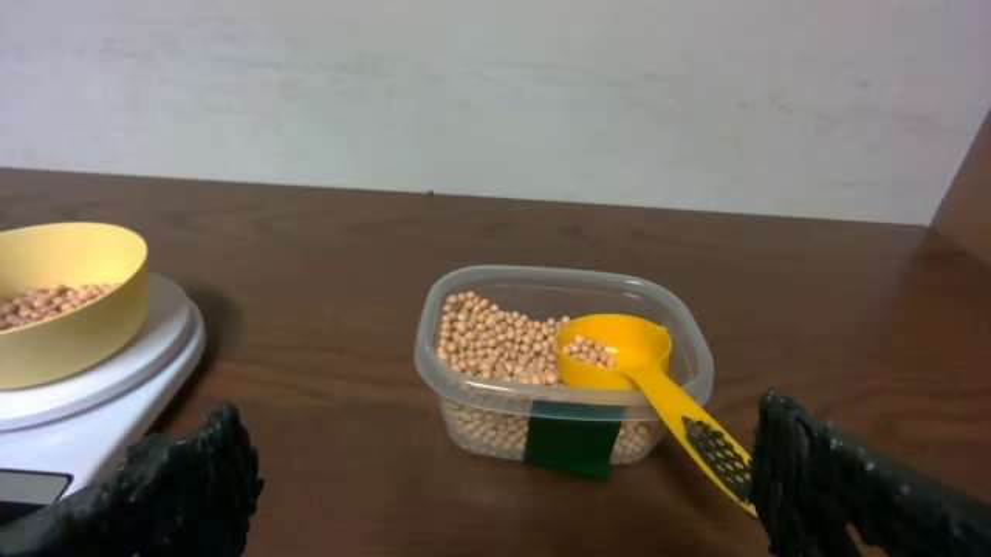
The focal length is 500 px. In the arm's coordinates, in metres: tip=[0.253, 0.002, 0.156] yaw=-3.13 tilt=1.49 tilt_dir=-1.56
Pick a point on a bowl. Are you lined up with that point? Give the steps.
Bowl: pixel (70, 254)
Spot straight below the gripper: below the picture
Error right in the picture ≈ -0.267 m
Error up in the picture ≈ 0.217 m
Picture right, in the arm's axes = (cos(yaw), sin(yaw)) = (cos(-3.13), sin(-3.13)) = (-1.000, -0.012)
Picture up, in the arm's axes = (-sin(yaw), cos(yaw)) = (0.012, -1.000)
Move = error right · picture right + error up · picture up = -0.267 · (-1.000, -0.012) + 0.217 · (0.012, -1.000) = (0.270, -0.214) m
Goal = tip + move = (0.253, 0.002) + (0.270, -0.214) = (0.523, -0.212) m
Length of the move = √(0.270² + (-0.214)²) = 0.345 m
Lined up (within 0.02 m)? 0.345 ≥ 0.02, so no
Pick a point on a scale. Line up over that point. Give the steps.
Scale: pixel (73, 420)
Spot straight below the gripper: below the picture
Error right in the picture ≈ -0.217 m
Error up in the picture ≈ 0.127 m
Picture right, in the arm's axes = (cos(yaw), sin(yaw)) = (cos(-3.13), sin(-3.13)) = (-1.000, -0.012)
Picture up, in the arm's axes = (-sin(yaw), cos(yaw)) = (0.012, -1.000)
Move = error right · picture right + error up · picture up = -0.217 · (-1.000, -0.012) + 0.127 · (0.012, -1.000) = (0.219, -0.124) m
Goal = tip + move = (0.253, 0.002) + (0.219, -0.124) = (0.472, -0.122) m
Length of the move = √(0.219² + (-0.124)²) = 0.252 m
Lined up to begin with (within 0.02 m)? 0.252 ≥ 0.02, so no
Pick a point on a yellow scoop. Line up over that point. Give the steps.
Yellow scoop: pixel (635, 338)
Spot straight below the gripper: below the picture
Error right in the picture ≈ 0.090 m
Error up in the picture ≈ 0.177 m
Picture right, in the arm's axes = (cos(yaw), sin(yaw)) = (cos(-3.13), sin(-3.13)) = (-1.000, -0.012)
Picture up, in the arm's axes = (-sin(yaw), cos(yaw)) = (0.012, -1.000)
Move = error right · picture right + error up · picture up = 0.090 · (-1.000, -0.012) + 0.177 · (0.012, -1.000) = (-0.088, -0.178) m
Goal = tip + move = (0.253, 0.002) + (-0.088, -0.178) = (0.165, -0.176) m
Length of the move = √((-0.088)² + (-0.178)²) = 0.199 m
Lined up to begin with (within 0.02 m)? 0.199 ≥ 0.02, so no
